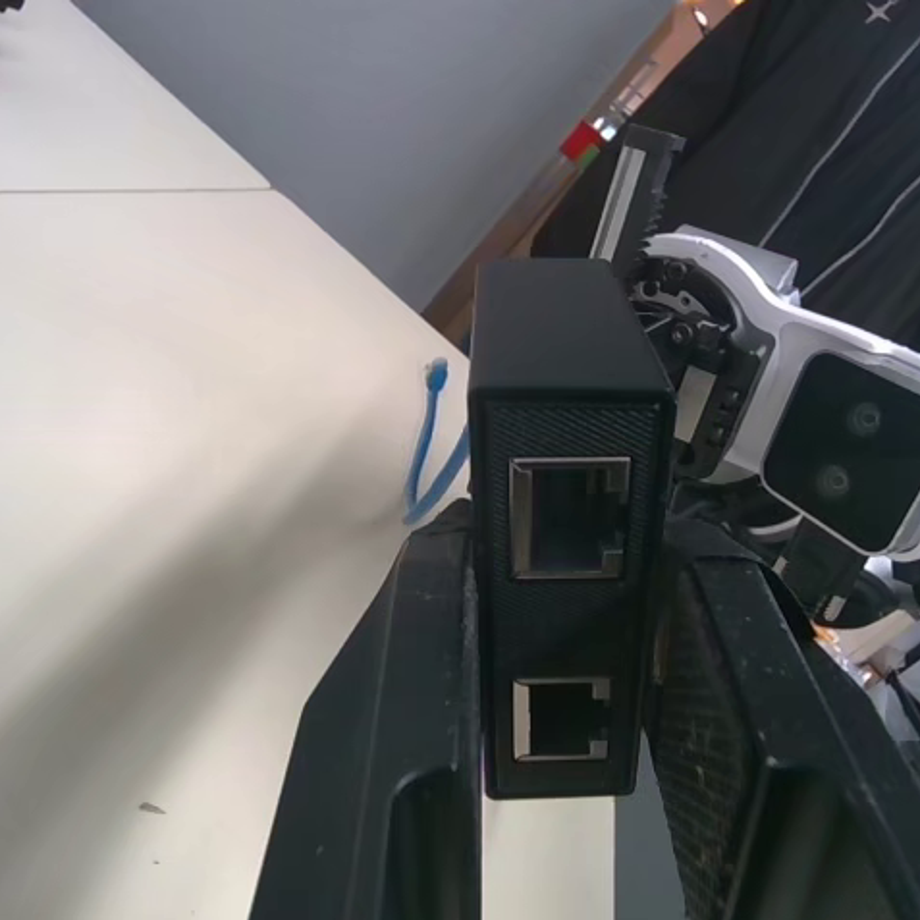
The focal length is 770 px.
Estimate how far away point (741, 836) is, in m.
0.061
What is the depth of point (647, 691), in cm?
8.8
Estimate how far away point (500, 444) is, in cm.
7.6
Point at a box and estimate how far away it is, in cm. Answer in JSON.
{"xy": [568, 523], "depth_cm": 8.0}
